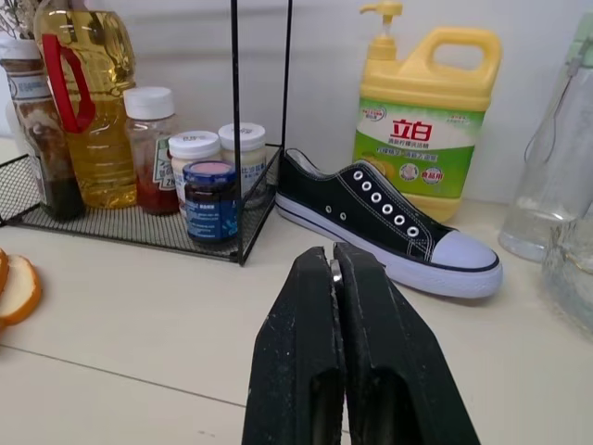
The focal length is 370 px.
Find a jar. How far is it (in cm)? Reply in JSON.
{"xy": [210, 180], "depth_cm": 36.5}
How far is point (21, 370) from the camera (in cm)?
25.9
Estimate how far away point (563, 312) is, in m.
0.341
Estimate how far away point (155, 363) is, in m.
0.269
